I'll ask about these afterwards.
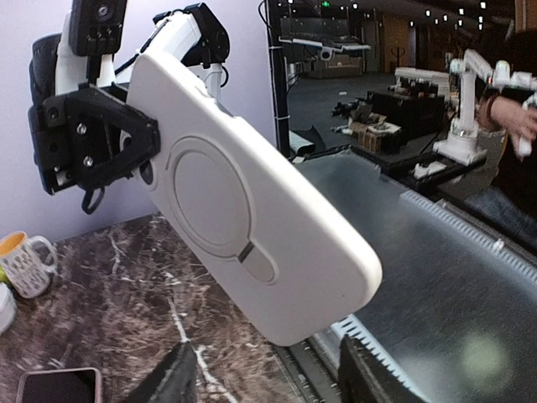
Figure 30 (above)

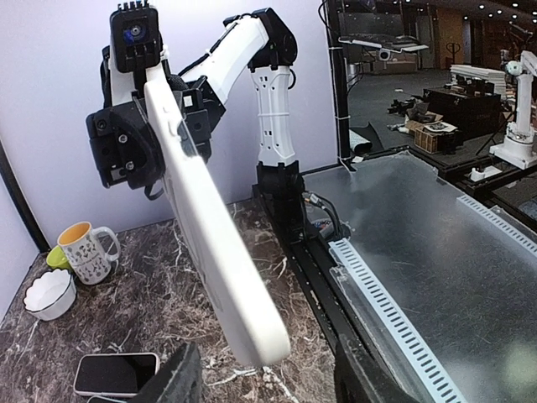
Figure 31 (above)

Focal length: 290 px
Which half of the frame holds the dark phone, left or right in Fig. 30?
left
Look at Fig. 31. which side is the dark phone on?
left
